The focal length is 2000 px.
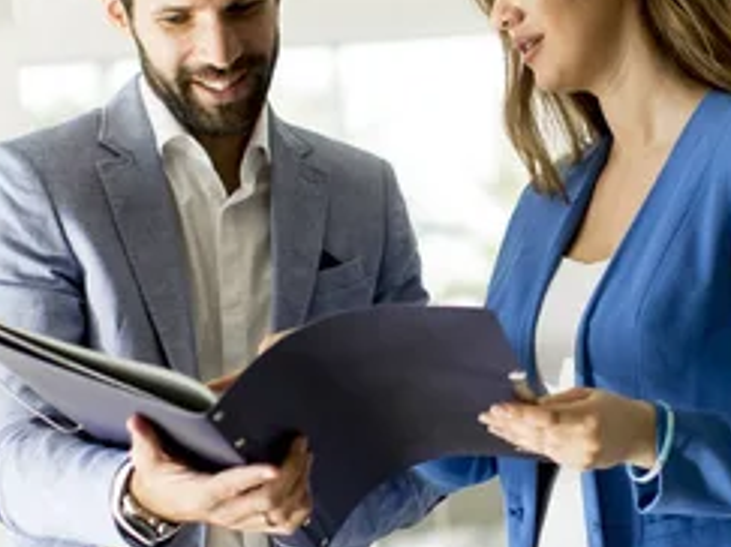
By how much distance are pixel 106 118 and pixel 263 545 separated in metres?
0.47

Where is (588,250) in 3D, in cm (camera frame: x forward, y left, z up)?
(205, -23, 2)

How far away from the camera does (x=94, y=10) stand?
3.33 metres

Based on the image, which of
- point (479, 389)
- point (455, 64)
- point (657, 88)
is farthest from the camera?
point (455, 64)

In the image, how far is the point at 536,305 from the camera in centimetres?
203

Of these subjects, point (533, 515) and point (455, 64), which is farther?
point (455, 64)

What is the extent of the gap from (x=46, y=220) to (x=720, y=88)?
2.26ft

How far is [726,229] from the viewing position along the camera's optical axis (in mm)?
1858

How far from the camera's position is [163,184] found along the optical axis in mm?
2063

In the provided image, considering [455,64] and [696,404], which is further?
[455,64]

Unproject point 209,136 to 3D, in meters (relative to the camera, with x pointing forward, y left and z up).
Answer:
(2.12, 0.16, 0.14)

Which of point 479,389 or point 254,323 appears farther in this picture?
point 254,323

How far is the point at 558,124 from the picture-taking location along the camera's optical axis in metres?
2.20

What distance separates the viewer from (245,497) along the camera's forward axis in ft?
5.78

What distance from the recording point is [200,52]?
2.02 m

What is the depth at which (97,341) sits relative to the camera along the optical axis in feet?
6.67

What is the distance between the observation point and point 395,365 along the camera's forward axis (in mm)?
1701

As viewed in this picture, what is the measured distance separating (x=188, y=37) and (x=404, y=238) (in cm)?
38

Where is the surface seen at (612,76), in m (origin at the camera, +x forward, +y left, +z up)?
(2.05, -0.25, 0.20)

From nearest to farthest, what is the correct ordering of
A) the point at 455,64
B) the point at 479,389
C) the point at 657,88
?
the point at 479,389 < the point at 657,88 < the point at 455,64

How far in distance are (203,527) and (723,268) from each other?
22.9 inches

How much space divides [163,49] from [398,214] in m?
0.35

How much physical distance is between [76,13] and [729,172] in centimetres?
172
